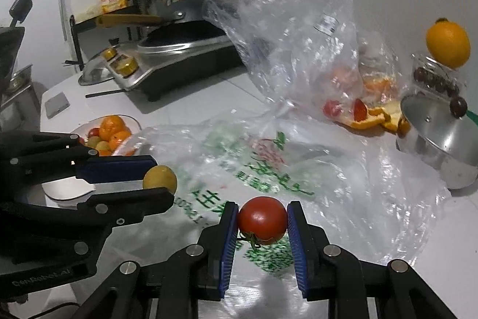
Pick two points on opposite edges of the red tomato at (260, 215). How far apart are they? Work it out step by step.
True size ≈ 2.7 cm
Edges: (254, 197), (271, 244)
Apparent size = √((271 − 254)² + (244 − 197)²) = 50 px
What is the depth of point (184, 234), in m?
0.199
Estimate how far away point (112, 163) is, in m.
0.128
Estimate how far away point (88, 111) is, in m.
0.394
